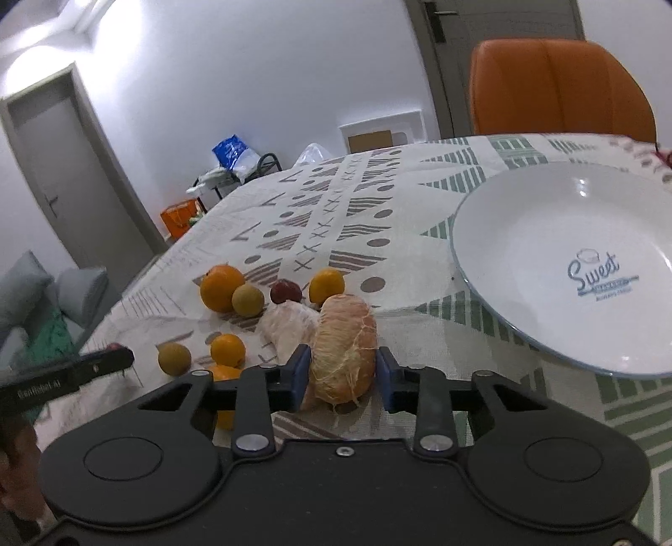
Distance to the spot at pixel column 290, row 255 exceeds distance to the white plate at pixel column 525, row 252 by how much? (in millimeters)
90
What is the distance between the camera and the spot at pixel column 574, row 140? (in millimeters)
322
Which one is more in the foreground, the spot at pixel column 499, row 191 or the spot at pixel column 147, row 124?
spot at pixel column 499, row 191
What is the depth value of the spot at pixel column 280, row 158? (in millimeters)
1858
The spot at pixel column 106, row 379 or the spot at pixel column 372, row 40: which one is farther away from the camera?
spot at pixel column 372, row 40
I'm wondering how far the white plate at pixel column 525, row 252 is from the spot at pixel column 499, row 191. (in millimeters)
53
